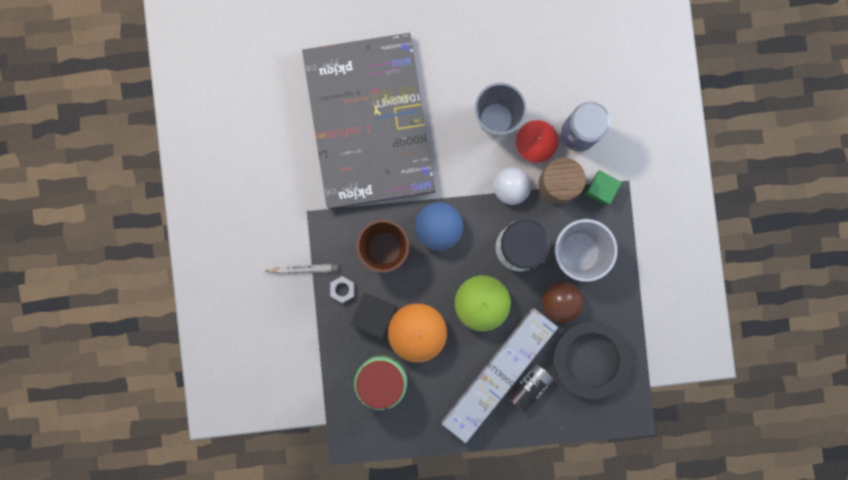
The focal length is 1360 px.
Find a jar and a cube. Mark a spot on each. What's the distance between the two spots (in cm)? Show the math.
Jar: pixel (380, 382), depth ~ 181.1 cm
Cube: pixel (373, 315), depth ~ 186.4 cm
Difference in the image plane ~ 8.7 cm
Depth difference = 186.4 - 181.1 = 5.3 cm
Distance = sqrt(difference in the image plane**2 + depth difference**2) = sqrt(8.7**2 + 5.3**2) = 10.2 cm
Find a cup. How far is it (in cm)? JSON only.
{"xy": [500, 109], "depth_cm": 192.0}
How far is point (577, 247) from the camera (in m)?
1.911
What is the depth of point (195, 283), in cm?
191.4
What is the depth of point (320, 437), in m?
2.682
